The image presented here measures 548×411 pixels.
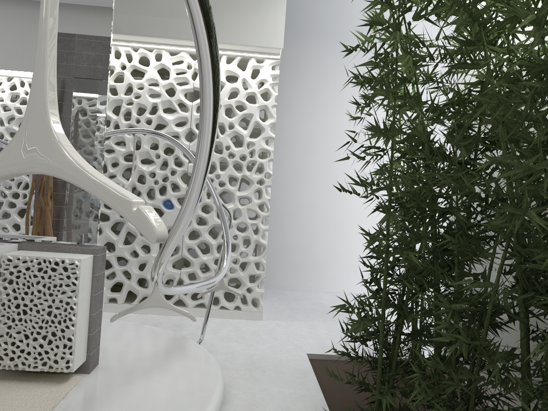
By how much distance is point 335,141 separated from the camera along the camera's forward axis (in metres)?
7.97

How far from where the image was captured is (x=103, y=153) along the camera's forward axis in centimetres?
332

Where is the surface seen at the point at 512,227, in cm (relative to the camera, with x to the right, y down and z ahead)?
(105, 10, 209)

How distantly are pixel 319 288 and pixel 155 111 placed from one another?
152 inches

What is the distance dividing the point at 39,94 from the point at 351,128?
7640mm

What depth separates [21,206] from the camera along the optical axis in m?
3.29

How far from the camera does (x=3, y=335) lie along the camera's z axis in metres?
2.92

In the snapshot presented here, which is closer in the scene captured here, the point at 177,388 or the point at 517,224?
the point at 517,224

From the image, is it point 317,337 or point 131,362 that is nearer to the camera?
point 131,362

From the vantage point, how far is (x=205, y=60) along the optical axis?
1216mm

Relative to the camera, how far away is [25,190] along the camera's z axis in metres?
3.29

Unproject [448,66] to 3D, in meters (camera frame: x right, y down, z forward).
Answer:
(0.84, -0.67, 2.30)

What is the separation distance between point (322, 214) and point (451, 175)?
536cm

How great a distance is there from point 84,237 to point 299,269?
5.02 m

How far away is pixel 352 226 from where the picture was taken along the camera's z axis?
7.99 m

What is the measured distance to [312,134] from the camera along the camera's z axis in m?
7.95

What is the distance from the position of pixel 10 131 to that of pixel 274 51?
314cm

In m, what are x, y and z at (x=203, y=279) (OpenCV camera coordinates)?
(-0.83, 0.88, 5.61)

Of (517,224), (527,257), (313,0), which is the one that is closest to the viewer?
(517,224)

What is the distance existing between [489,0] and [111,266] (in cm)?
563

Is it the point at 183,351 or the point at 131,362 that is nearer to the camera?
the point at 131,362

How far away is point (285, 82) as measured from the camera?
7.92 metres

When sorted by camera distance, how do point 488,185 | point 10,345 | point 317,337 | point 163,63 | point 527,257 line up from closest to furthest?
point 527,257 < point 488,185 < point 10,345 < point 317,337 < point 163,63
